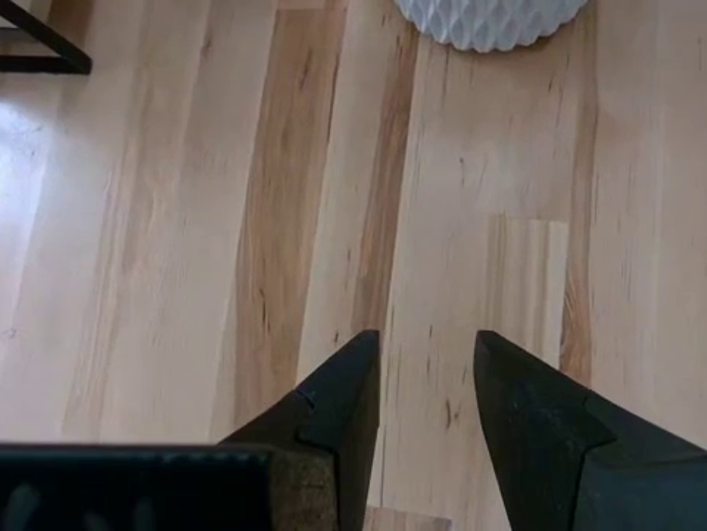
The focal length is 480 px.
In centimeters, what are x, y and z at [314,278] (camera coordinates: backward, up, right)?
(-26.0, -0.7, -2.1)

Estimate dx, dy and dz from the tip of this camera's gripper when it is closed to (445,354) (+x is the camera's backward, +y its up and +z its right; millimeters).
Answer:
(-131, -25, 28)

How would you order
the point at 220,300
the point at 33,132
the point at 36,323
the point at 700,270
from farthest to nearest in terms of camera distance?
the point at 33,132 → the point at 36,323 → the point at 220,300 → the point at 700,270

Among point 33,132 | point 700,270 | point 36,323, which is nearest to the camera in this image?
point 700,270

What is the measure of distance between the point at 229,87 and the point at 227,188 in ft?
0.202

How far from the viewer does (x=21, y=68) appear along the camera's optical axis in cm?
32.2

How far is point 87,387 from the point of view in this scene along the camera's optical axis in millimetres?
279

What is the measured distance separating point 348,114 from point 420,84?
0.043 m

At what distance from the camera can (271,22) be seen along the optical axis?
28.9 cm

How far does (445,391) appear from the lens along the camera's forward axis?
23.7cm

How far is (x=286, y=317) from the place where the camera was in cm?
26.0

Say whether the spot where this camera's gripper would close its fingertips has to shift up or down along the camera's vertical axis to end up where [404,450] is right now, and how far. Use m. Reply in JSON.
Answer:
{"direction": "down", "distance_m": 0.073}

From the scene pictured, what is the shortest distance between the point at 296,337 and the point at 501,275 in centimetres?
11.2

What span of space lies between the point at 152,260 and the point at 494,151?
201 mm

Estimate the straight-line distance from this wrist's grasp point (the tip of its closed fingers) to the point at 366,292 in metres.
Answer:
0.145

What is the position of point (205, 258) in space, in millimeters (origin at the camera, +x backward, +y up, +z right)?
(-276, 4, -83)

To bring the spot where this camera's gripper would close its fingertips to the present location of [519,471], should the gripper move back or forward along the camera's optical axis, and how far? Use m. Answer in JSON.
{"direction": "back", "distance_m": 0.030}

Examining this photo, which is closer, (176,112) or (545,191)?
(545,191)

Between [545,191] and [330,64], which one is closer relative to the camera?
[545,191]

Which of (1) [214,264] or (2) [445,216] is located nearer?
(2) [445,216]

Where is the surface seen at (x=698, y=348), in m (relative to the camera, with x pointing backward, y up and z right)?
(-0.214, -0.040, 0.165)

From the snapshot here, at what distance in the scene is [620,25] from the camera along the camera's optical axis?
0.244 metres

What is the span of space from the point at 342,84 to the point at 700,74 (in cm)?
19.0

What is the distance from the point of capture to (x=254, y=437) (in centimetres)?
6.2

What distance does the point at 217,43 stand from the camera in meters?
0.295

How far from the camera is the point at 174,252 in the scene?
280 millimetres

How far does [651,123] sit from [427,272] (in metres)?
0.139
